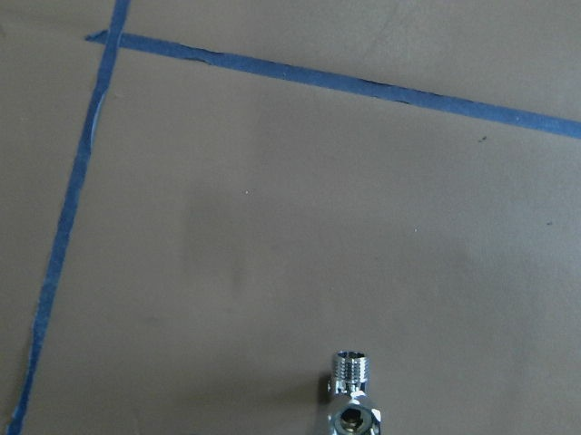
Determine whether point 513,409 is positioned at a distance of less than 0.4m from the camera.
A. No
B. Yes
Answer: B
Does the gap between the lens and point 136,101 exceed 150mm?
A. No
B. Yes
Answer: B
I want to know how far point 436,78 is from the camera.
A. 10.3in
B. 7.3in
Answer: A
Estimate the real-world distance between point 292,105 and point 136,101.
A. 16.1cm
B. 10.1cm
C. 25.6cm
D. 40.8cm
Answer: B
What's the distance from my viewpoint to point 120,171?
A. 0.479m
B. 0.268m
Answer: B
